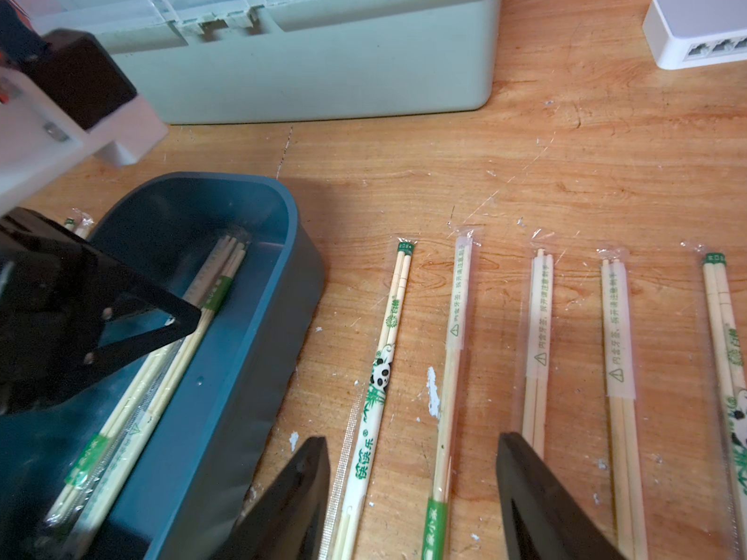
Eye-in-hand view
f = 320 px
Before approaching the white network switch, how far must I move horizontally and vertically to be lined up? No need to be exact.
0.22 meters right; 0.13 meters up
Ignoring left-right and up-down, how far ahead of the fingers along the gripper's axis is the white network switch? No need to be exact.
0.24 meters
